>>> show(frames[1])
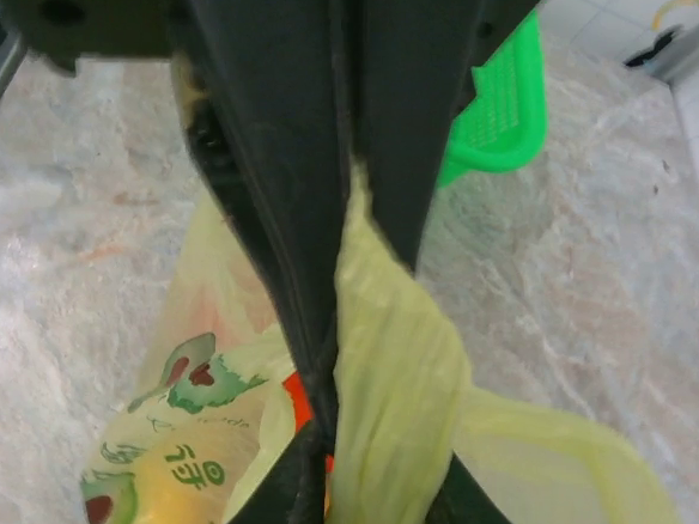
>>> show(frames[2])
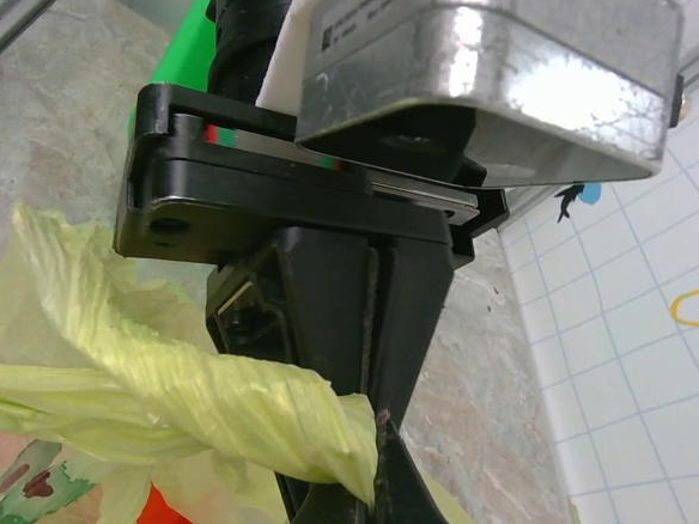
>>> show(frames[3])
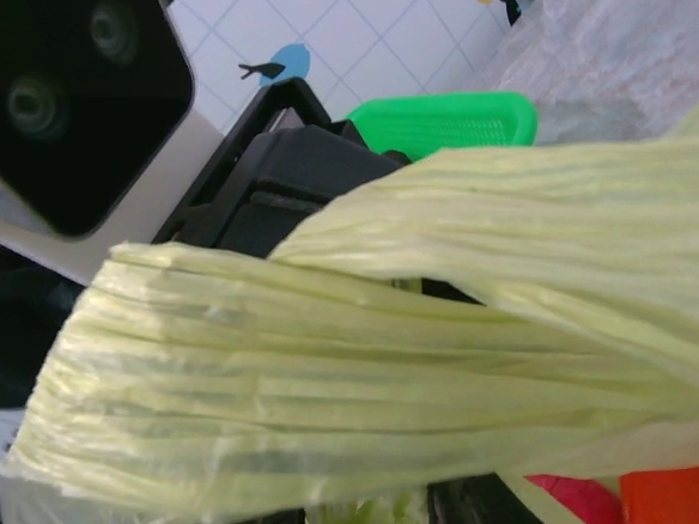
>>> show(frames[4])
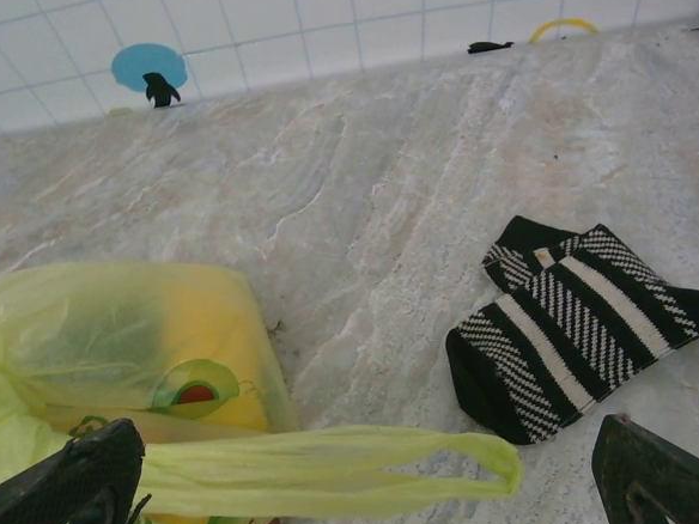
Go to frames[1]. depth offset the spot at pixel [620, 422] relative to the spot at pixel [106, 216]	7.4 cm.
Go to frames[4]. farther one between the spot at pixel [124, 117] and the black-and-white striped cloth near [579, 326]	The spot at pixel [124, 117].
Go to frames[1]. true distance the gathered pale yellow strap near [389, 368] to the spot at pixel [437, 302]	32.4 cm.
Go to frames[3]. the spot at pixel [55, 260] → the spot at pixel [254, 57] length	59.2 cm.
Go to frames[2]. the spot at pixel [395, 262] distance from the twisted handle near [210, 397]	4.9 cm.
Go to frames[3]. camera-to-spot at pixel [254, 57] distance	61.8 cm.
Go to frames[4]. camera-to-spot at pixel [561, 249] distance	29.7 cm.
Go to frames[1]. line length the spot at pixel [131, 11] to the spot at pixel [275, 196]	4.5 cm.
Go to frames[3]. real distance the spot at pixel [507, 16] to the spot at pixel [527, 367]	82.0 cm.
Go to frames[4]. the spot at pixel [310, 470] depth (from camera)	16.3 cm.
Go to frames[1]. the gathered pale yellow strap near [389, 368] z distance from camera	6.9 cm.
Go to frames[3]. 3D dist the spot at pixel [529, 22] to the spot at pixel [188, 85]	69.4 cm.
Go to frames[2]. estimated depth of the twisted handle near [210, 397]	8.0 cm.
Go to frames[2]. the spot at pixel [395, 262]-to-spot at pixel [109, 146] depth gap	33.3 cm.
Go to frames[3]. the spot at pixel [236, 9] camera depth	59.5 cm.
